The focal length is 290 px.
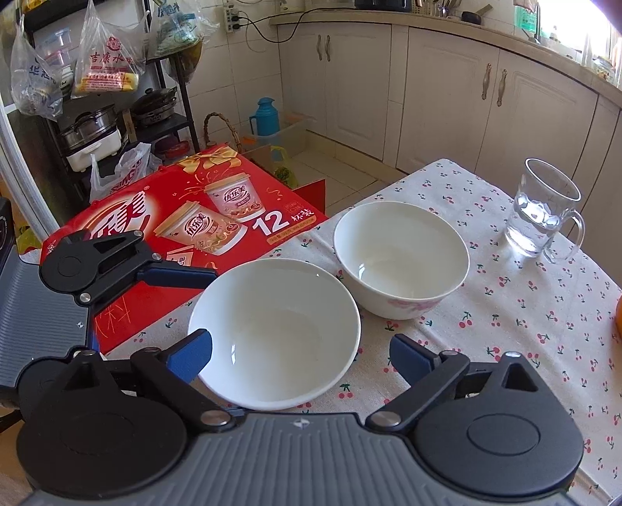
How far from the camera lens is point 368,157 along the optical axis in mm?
1360

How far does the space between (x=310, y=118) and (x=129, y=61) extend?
1080mm

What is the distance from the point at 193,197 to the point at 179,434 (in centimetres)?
41.7

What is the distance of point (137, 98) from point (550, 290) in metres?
1.562

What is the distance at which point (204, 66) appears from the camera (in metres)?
1.180

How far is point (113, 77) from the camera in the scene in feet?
2.212

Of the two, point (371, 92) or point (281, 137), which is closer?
point (371, 92)

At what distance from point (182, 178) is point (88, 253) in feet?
1.095

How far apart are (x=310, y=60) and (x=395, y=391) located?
158.5 cm

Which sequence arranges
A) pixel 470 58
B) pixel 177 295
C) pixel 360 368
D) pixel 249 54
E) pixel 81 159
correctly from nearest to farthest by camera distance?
pixel 360 368 < pixel 177 295 < pixel 470 58 < pixel 81 159 < pixel 249 54

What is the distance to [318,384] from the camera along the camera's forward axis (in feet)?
0.529

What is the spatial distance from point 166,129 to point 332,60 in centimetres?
84.9

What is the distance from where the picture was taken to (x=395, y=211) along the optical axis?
248 millimetres

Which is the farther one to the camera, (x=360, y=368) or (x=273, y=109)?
(x=273, y=109)

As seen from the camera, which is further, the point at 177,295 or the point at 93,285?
the point at 177,295

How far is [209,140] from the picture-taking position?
1.420m

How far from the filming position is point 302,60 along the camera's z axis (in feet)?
4.205

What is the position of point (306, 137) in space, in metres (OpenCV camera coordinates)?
(0.030, -0.754, 1.575)

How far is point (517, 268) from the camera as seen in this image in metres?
0.260

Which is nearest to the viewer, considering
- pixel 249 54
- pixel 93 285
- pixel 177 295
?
pixel 93 285

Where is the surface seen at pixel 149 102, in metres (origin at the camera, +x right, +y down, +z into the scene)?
(-0.655, -0.714, 0.979)

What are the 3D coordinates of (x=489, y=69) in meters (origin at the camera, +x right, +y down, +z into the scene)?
(0.637, -0.669, 0.649)

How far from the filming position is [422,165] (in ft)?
3.729
